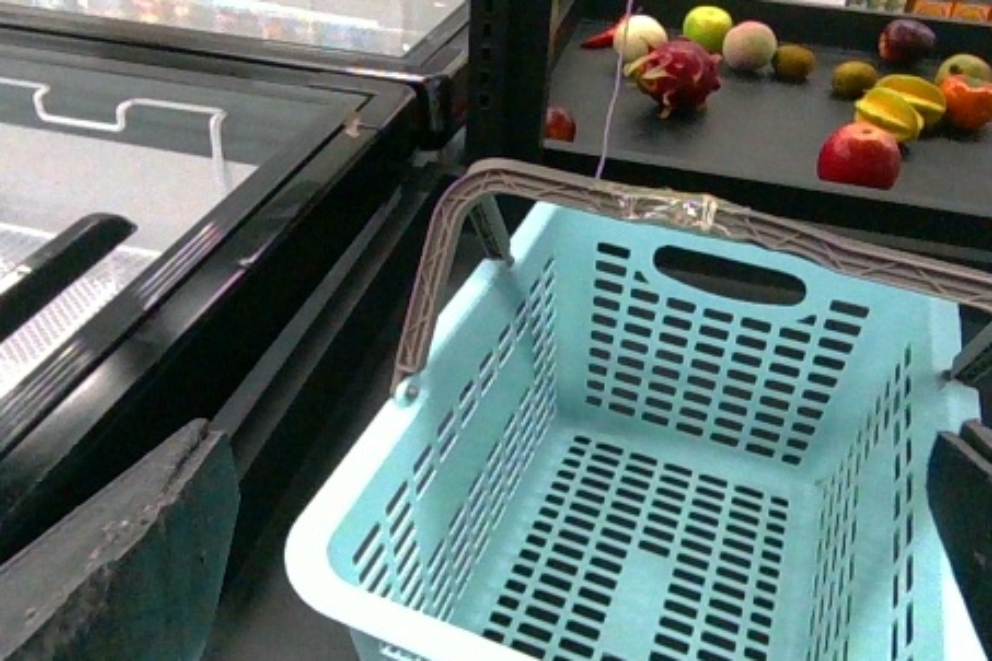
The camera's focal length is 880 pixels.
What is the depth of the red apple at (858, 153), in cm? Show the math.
Physical size ≈ 9.6 cm
Opposite edges: (821, 148), (901, 160)
Size in the image = √((901 - 821)² + (160 - 148)²) = 81 px
Distance = focal length × physical size / size in the image = 880 × 9.6 / 81 = 104.3 cm
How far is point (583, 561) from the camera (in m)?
0.614
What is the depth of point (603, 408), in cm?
72.2
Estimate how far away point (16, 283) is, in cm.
57.3
